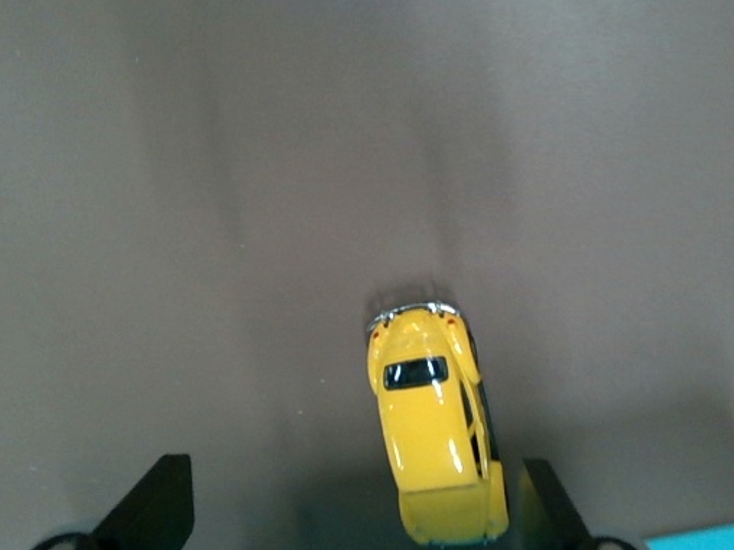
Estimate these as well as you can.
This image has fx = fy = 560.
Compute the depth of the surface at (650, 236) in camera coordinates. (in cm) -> 22.4
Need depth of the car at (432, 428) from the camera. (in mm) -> 224
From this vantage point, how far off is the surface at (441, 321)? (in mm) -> 237
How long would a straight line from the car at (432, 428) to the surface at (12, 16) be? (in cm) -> 27.7
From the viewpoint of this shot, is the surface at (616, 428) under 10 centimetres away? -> no
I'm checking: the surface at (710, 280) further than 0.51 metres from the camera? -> no
